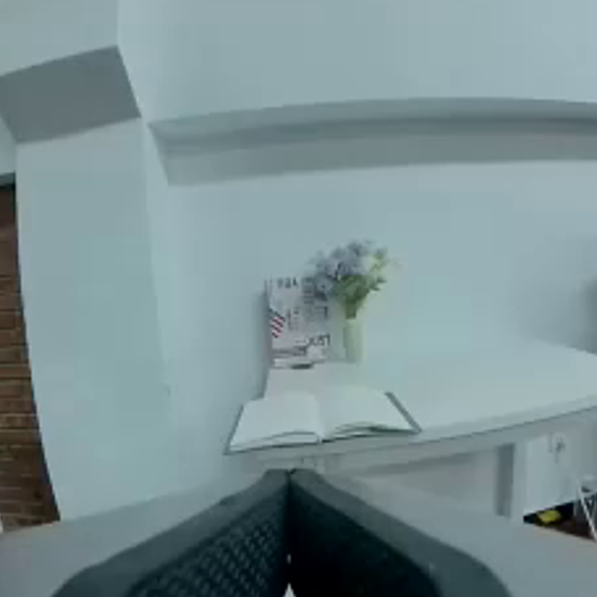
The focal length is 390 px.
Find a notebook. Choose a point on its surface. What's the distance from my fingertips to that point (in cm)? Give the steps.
Where the fingertips would meet: at (264, 460), depth ≈ 10.7 cm
Notebook: at (331, 412), depth ≈ 68.1 cm
Forward = object depth − fingertip depth = 68.1 − 10.7 = 57.4 cm
Right of the fingertips ≈ 8.3 cm
Down from the fingertips ≈ 19.2 cm
Total distance = √(forward² + right² + down²) = √(57.4² + 8.3² + 19.2²) = 61.1 cm
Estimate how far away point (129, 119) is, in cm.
98.5
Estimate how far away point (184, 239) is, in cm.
116.9
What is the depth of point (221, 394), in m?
1.171
